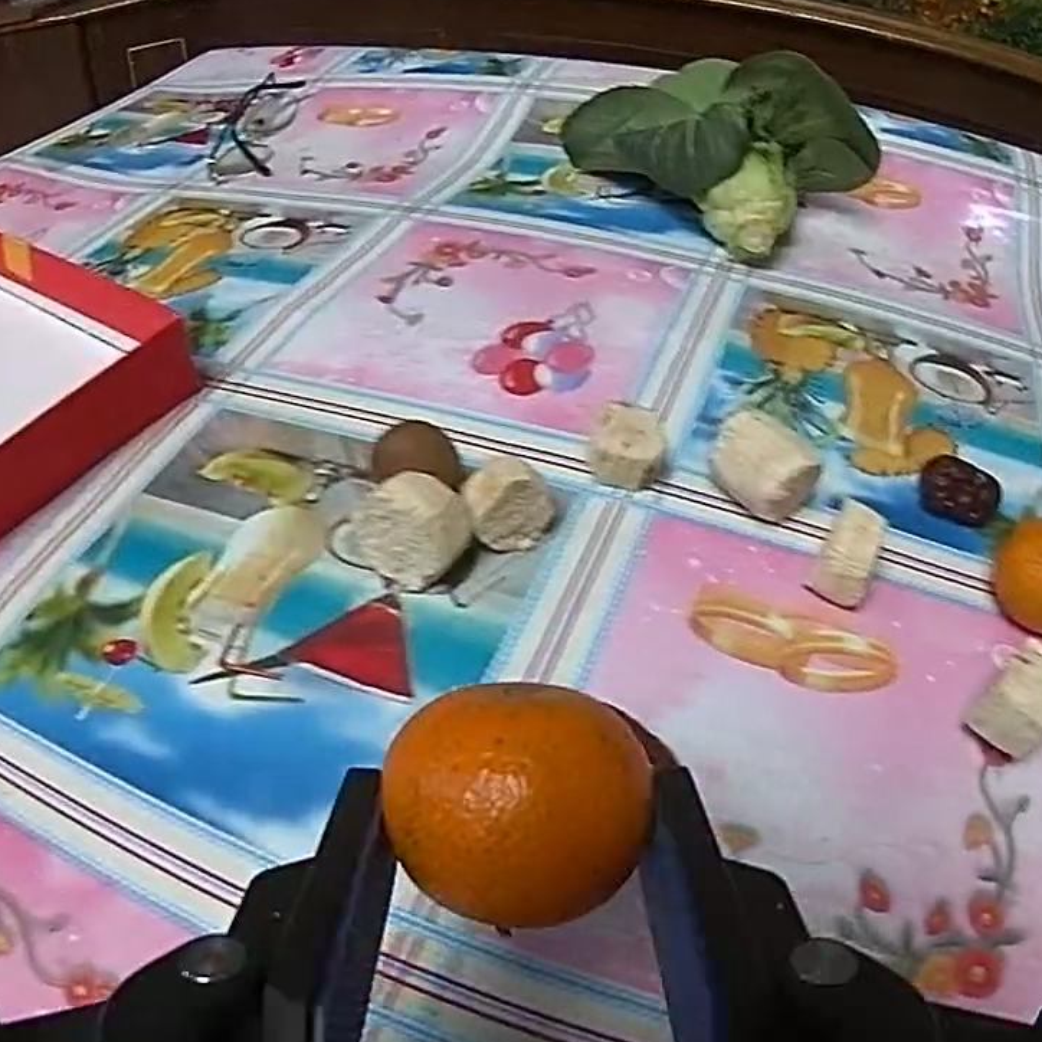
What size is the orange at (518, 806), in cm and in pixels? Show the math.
True span ≈ 3.2 cm
Opposite edges: (382, 806), (649, 806)
Apparent span = 649 − 382 = 267 px
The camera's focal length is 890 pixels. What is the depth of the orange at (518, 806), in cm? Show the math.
Distance = focal length × true span / apparent span = 890 × 3.2 / 267 = 10.7 cm
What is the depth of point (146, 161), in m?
0.43
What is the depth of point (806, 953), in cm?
7.6
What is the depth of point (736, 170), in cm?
32.3
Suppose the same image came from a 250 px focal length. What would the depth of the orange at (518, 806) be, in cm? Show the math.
Distance = focal length × true span / apparent span = 250 × 3.2 / 267 = 3.0 cm
